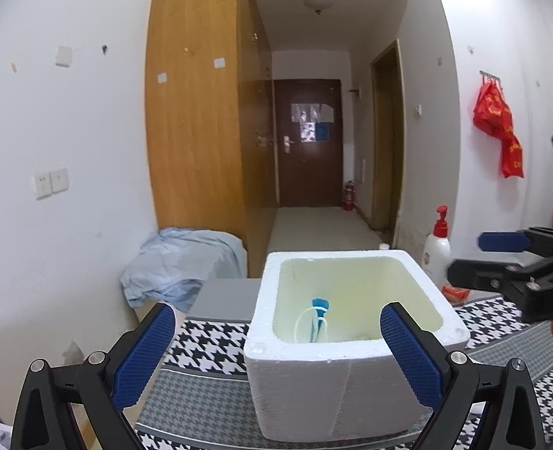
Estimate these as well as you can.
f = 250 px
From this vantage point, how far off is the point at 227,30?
1076 mm
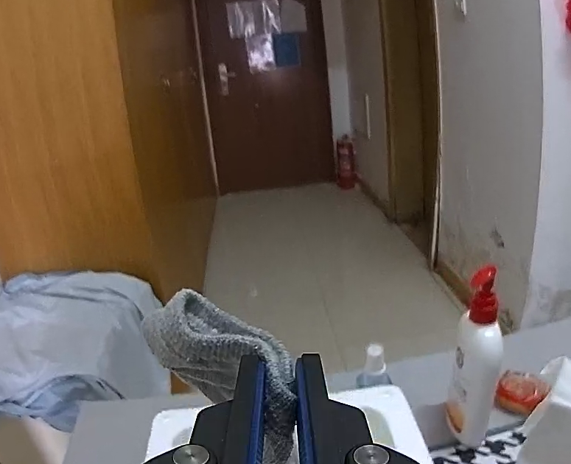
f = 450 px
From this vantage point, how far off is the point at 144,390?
1214 mm
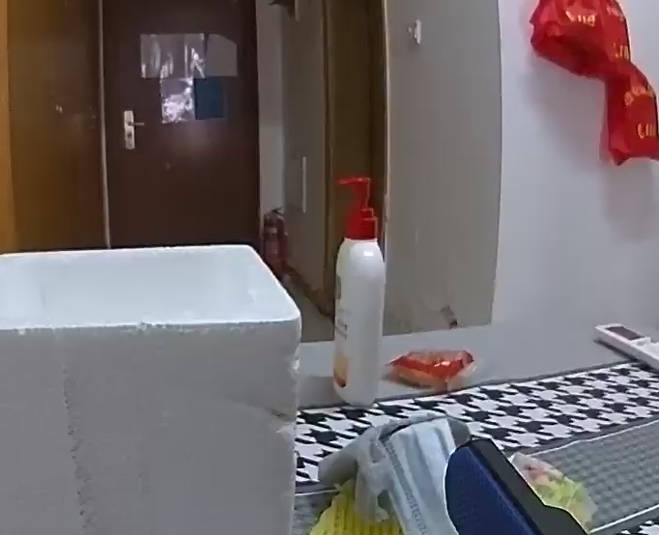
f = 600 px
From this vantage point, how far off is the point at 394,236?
2306 mm
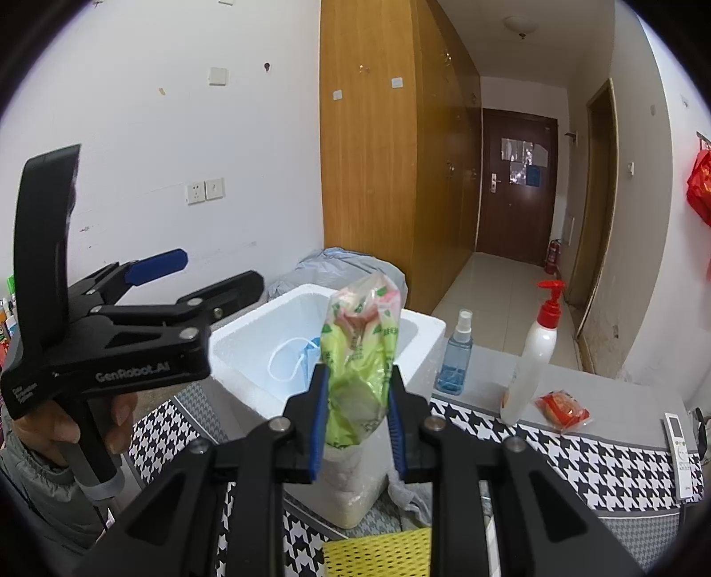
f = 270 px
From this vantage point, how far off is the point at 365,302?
135 mm
